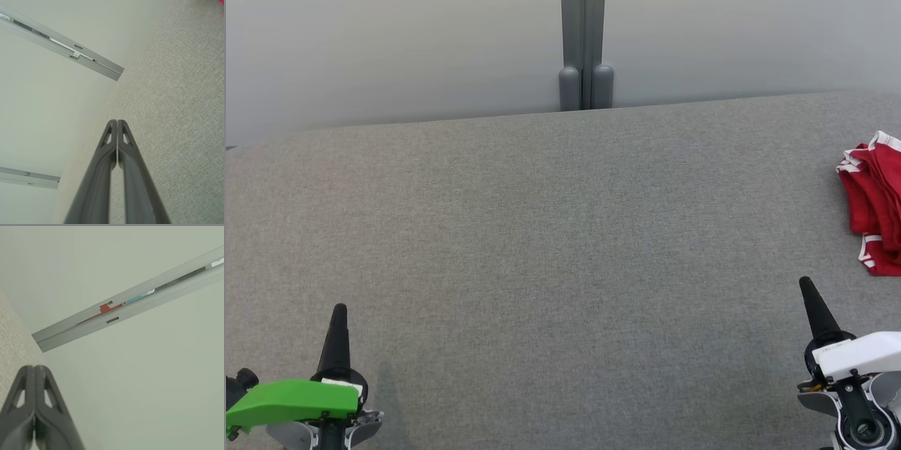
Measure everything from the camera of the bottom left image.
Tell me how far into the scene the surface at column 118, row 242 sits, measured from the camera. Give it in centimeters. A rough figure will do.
Maybe 69 cm.
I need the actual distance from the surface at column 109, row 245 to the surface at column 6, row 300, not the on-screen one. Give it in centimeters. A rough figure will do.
The distance is about 37 cm.
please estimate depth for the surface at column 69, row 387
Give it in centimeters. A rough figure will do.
Roughly 88 cm.
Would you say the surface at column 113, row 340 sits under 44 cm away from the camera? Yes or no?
no
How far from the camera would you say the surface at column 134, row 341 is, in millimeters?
831 mm or so.
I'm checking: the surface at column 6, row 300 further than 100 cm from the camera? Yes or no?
no
